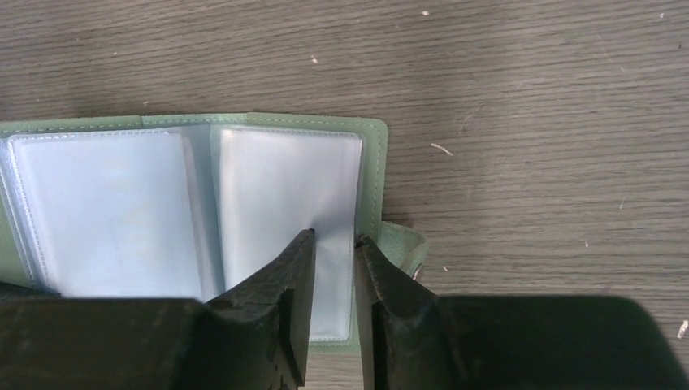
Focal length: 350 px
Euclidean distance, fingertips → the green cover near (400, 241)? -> 2.9 centimetres.
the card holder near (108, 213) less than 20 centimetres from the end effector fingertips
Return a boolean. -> True
